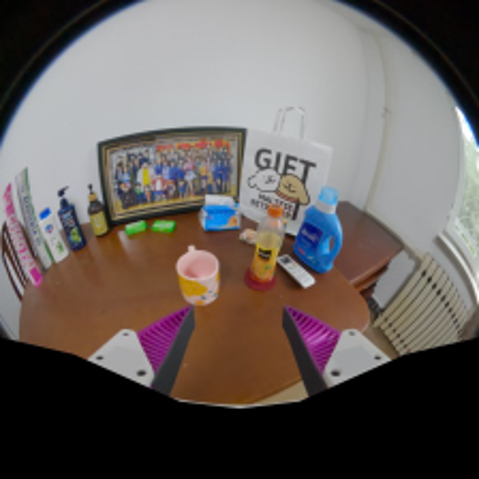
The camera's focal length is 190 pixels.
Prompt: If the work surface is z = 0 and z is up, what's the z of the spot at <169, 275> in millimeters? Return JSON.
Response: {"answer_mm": 0}

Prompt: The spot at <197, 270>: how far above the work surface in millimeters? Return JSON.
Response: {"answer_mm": 40}

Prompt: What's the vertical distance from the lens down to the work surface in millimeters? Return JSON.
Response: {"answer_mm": 385}

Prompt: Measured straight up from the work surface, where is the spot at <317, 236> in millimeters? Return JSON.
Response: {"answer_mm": 112}

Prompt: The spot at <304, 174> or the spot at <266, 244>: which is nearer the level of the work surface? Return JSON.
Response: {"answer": "spot at <266, 244>"}

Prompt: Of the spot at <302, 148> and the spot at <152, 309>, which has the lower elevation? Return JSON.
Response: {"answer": "spot at <152, 309>"}

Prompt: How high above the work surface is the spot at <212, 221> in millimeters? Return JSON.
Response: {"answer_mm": 38}

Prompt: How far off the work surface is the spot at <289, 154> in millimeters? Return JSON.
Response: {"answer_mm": 297}

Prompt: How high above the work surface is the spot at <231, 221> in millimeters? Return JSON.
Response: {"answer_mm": 29}

